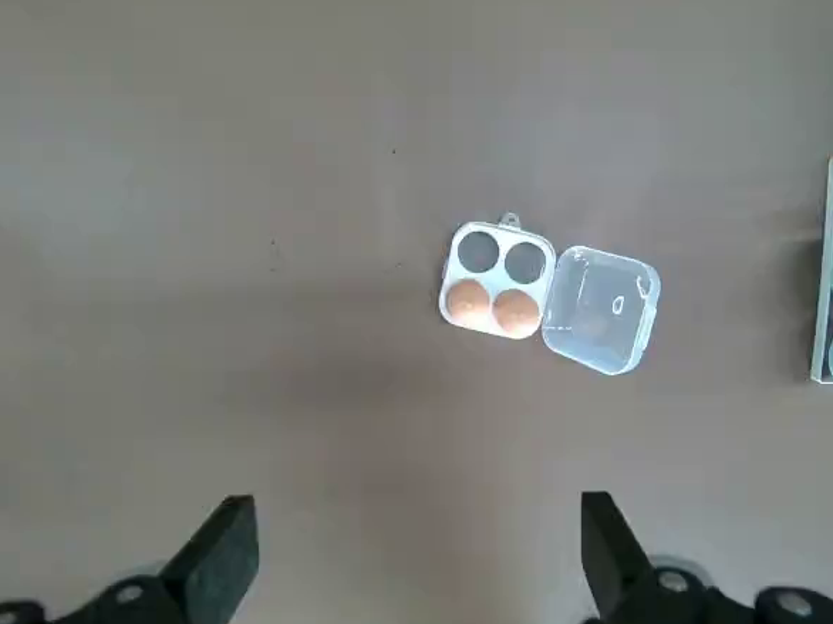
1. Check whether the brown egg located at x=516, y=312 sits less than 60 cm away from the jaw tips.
Yes
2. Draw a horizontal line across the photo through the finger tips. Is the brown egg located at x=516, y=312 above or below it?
Above
